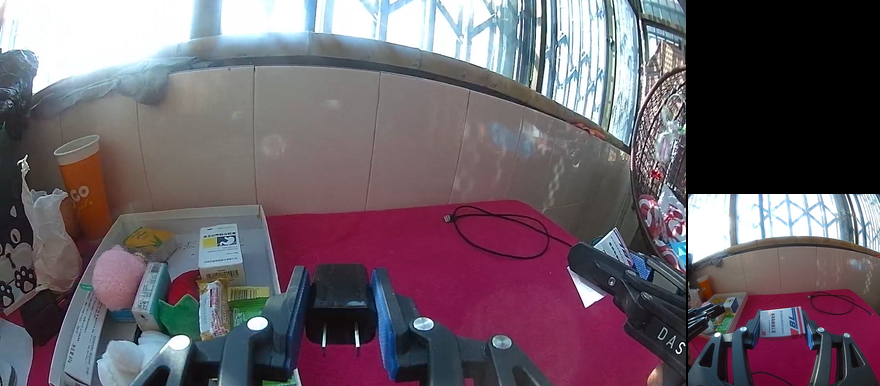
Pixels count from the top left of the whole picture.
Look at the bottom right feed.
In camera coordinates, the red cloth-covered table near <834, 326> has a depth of 265 mm.
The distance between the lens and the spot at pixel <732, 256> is 420 mm.
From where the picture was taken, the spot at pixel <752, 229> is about 524 mm away.
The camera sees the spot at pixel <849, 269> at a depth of 450 mm.
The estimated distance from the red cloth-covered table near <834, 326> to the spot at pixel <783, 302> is 257 mm.
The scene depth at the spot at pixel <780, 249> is 417 mm.
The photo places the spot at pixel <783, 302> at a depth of 434 mm.
